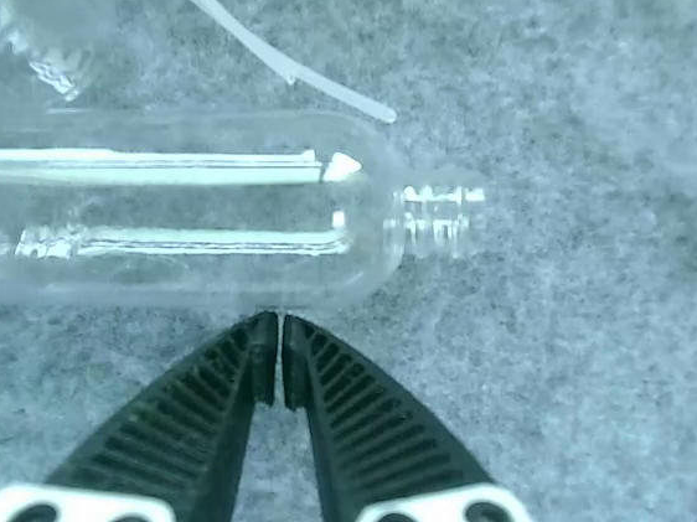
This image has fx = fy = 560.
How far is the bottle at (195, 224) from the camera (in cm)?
14.1
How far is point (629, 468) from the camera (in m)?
0.126
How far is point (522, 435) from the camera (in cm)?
12.9
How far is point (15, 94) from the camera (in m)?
0.146
